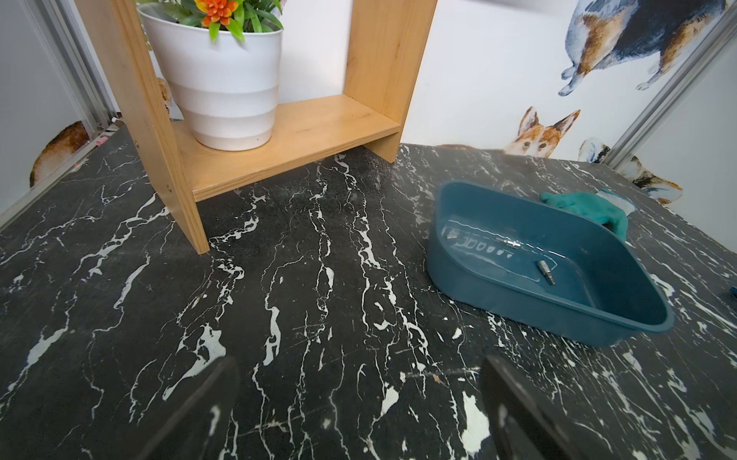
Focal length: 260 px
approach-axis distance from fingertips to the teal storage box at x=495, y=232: 11.0 inches
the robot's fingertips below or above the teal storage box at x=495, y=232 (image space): below
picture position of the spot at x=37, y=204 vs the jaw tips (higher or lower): higher
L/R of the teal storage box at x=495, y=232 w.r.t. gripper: right
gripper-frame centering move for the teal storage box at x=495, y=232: 8.0 inches to the right / 3.9 inches down
